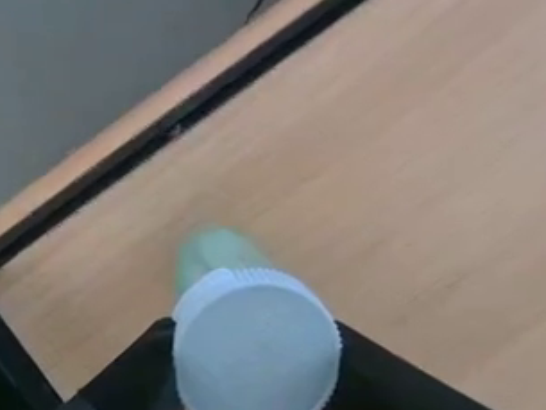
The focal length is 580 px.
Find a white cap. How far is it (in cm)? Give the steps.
Location: (242, 355)
Endpoints: (174, 354), (339, 354)
Size in the image = 339 - 174 = 165 px
True size: about 2.5 cm
Depth = focal length * true size / size in the image = 580 * 2.5 / 165 = 8.8 cm
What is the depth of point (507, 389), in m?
0.15
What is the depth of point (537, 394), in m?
0.15
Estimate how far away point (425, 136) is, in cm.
14.5
